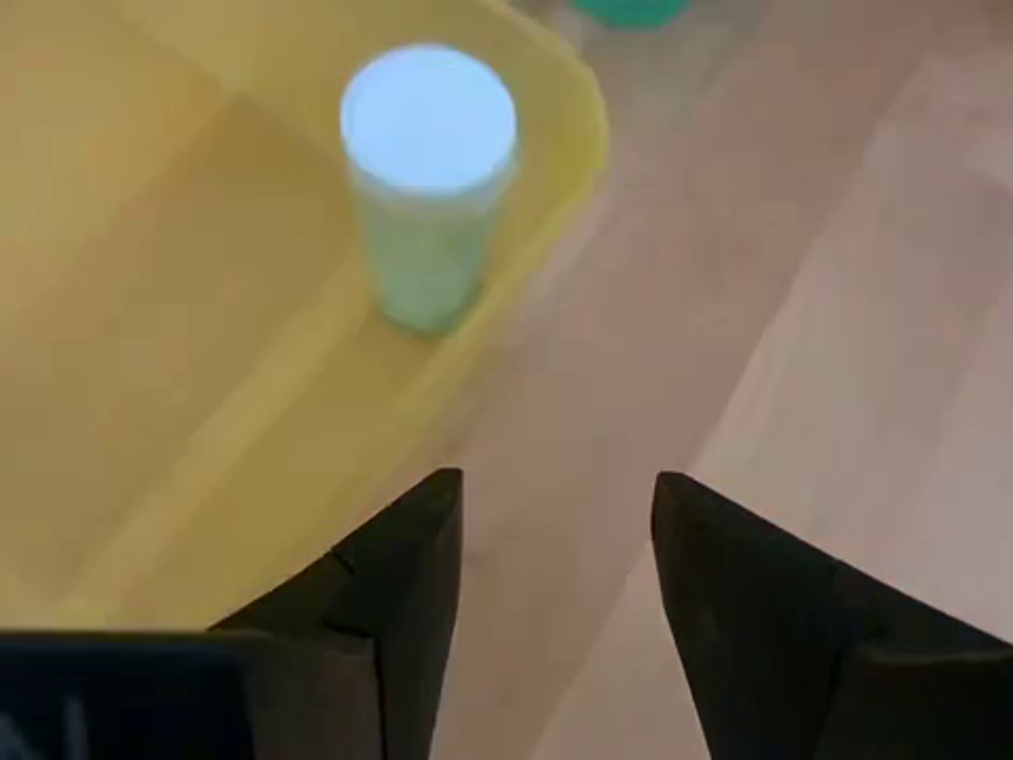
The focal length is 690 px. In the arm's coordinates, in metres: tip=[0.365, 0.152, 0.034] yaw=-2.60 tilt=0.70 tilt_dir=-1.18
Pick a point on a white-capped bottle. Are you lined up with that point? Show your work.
White-capped bottle: pixel (425, 184)
Going straight down, the gripper lands at: (525, 535)
Offset right in the image ~ -0.023 m
Offset up in the image ~ 0.041 m
Image right, in the arm's axes = (cos(yaw), sin(yaw)) = (cos(-2.60), sin(-2.60)) = (-0.857, -0.516)
Image up, in the arm's axes = (-sin(yaw), cos(yaw)) = (0.516, -0.857)
Move = offset right * image right + offset up * image up = -0.023 * (-0.857, -0.516) + 0.041 * (0.516, -0.857) = (0.041, -0.023) m
New position = tip + move = (0.365, 0.152) + (0.041, -0.023) = (0.406, 0.129) m
Distance to move = sqrt(0.041**2 + (-0.023)**2) = 0.047 m
Lined up (within 0.02 m)? 0.047 >= 0.02, so no
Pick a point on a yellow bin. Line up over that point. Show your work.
Yellow bin: pixel (70, 317)
Going straight down, the gripper lands at: (525, 535)
Offset right in the image ~ -0.099 m
Offset up in the image ~ 0.045 m
Image right, in the arm's axes = (cos(yaw), sin(yaw)) = (cos(-2.60), sin(-2.60)) = (-0.857, -0.516)
Image up, in the arm's axes = (-sin(yaw), cos(yaw)) = (0.516, -0.857)
Move = offset right * image right + offset up * image up = -0.099 * (-0.857, -0.516) + 0.045 * (0.516, -0.857) = (0.108, 0.013) m
New position = tip + move = (0.365, 0.152) + (0.108, 0.013) = (0.473, 0.165) m
Distance to move = sqrt(0.108**2 + 0.013**2) = 0.109 m
Lined up already (within 0.02 m)? 0.109 >= 0.02, so no
